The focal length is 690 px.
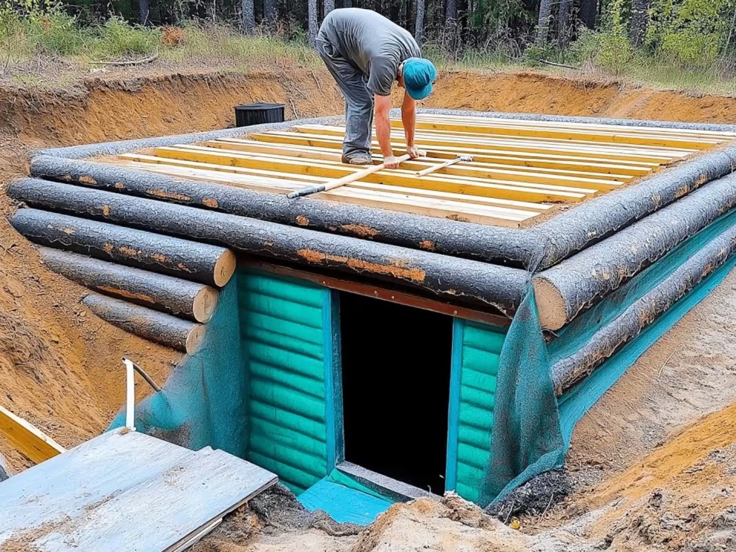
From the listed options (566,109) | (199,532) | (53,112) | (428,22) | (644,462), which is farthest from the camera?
(428,22)

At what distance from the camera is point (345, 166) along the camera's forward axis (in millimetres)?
5540

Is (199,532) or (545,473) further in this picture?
(545,473)

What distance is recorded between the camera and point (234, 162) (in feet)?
19.0

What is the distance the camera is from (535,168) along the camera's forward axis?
539 centimetres

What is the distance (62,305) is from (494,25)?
53.9 ft

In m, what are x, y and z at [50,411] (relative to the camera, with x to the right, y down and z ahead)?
(-2.02, 0.86, 4.34)

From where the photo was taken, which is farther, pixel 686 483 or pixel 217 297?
pixel 217 297

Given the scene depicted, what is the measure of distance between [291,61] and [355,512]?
392 inches

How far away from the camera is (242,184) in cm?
498

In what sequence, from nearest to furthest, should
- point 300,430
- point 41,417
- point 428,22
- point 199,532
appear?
point 199,532 < point 41,417 < point 300,430 < point 428,22

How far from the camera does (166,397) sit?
4545 mm

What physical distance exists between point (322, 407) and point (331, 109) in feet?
27.6

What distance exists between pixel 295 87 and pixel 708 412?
9.57 meters

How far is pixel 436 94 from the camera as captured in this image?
1325 cm

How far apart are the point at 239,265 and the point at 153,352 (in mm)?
873

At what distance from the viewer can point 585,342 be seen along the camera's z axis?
391 cm

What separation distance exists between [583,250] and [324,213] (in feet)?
5.08

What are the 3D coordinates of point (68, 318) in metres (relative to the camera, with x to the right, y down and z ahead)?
(-2.26, 0.32, 5.16)

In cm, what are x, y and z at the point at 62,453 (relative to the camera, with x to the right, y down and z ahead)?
(-127, 73, 284)

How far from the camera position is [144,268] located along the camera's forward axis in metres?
4.96

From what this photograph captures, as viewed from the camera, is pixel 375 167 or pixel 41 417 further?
pixel 375 167

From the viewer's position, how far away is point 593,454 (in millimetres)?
3716
